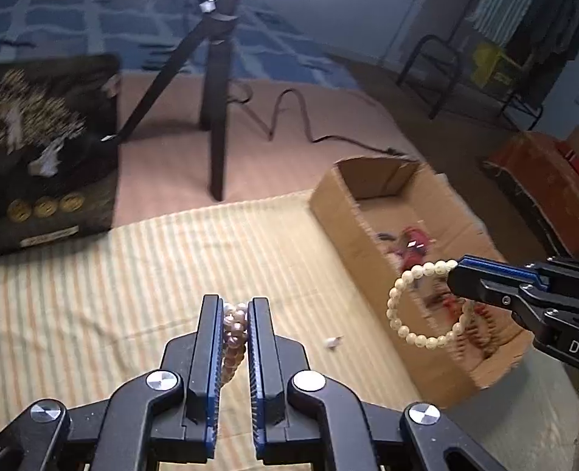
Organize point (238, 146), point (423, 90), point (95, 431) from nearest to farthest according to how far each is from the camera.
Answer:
point (95, 431), point (238, 146), point (423, 90)

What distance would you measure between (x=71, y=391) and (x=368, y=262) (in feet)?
0.854

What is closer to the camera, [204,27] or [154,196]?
[204,27]

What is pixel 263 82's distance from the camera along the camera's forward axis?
574 millimetres

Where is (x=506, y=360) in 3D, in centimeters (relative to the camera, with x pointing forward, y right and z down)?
(31.2, 21.9, 12.4)

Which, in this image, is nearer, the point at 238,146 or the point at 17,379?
the point at 17,379

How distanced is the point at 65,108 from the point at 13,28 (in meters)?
0.490

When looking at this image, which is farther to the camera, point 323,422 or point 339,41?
point 339,41

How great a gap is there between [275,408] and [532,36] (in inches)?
99.16

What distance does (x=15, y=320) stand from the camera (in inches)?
8.03

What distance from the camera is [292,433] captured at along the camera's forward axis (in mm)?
67

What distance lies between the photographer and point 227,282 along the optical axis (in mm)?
306

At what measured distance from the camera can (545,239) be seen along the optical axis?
4.879 ft

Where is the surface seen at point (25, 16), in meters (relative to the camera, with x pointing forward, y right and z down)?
(0.487, -0.485, -0.417)

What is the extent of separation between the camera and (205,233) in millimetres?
327

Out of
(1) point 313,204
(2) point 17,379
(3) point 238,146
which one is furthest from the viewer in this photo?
(3) point 238,146

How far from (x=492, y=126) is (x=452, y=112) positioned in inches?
22.22

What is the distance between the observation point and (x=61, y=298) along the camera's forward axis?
0.763ft

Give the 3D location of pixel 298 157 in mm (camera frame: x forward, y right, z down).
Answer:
(471, 13, -99)

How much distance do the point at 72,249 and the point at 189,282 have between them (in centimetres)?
9.9

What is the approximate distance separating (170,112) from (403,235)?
312 millimetres

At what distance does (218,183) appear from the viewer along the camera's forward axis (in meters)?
0.369

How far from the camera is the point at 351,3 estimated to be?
1686 mm
